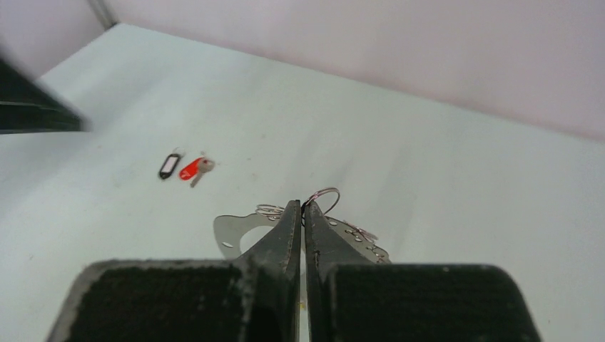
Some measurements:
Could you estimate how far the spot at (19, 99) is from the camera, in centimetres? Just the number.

25

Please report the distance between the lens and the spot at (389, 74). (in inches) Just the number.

22

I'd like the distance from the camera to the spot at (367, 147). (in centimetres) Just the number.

49

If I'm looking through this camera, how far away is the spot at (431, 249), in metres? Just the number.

0.39

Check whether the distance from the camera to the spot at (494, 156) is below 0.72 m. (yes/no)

Yes

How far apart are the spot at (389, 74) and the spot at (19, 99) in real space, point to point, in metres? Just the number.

0.51

